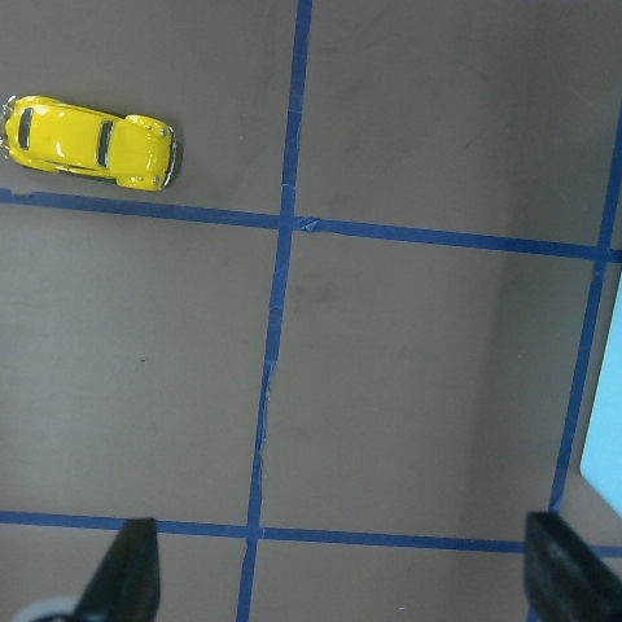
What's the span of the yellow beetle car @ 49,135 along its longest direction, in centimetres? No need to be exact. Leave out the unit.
11

